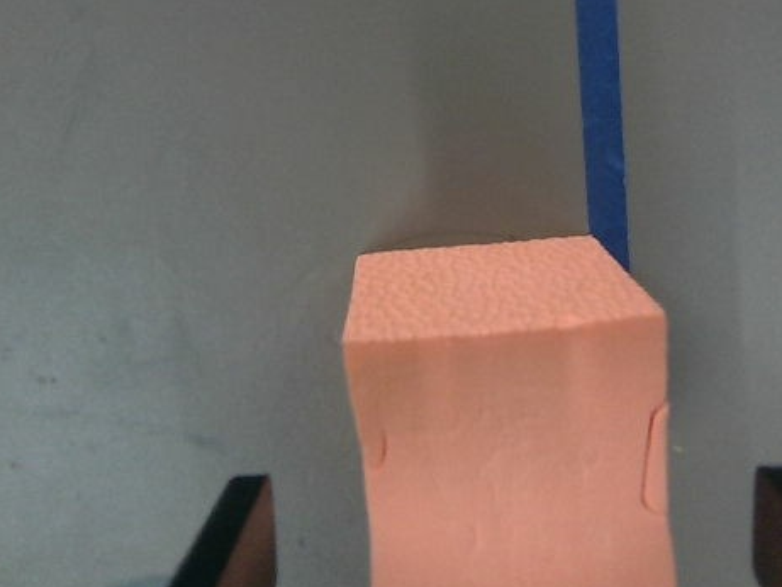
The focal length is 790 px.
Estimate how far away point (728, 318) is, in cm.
20.3
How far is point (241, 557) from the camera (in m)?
0.125
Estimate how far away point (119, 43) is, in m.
0.182
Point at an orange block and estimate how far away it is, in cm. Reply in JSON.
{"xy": [504, 363], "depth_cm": 14.1}
